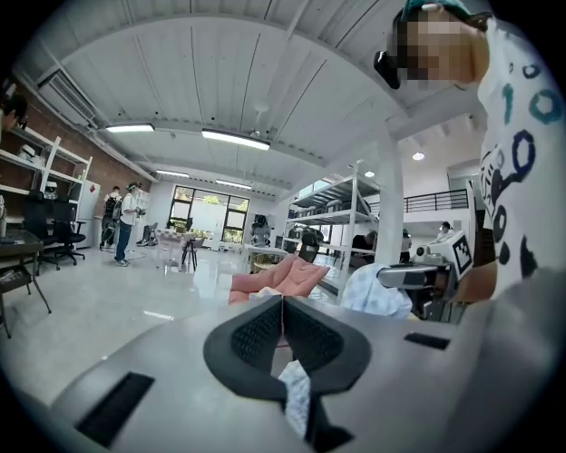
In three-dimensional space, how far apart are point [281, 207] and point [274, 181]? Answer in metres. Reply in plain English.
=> The 3D distance between point [281, 207] and point [274, 181] comes to 1.3 m.
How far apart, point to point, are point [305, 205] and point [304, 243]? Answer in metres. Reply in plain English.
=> In the real scene, point [305, 205] and point [304, 243] are separated by 1.3 m, point to point.
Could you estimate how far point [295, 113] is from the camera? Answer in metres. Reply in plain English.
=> From the lens, point [295, 113] is about 1.8 m away.
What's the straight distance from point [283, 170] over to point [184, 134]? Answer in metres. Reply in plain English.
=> Measured in 3D, the distance from point [283, 170] to point [184, 134] is 2.7 m.
